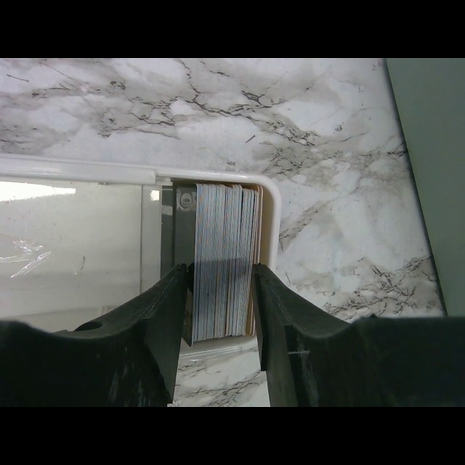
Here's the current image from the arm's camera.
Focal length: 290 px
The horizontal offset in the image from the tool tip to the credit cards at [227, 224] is 2 millimetres right.
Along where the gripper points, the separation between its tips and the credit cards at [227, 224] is 20 millimetres.
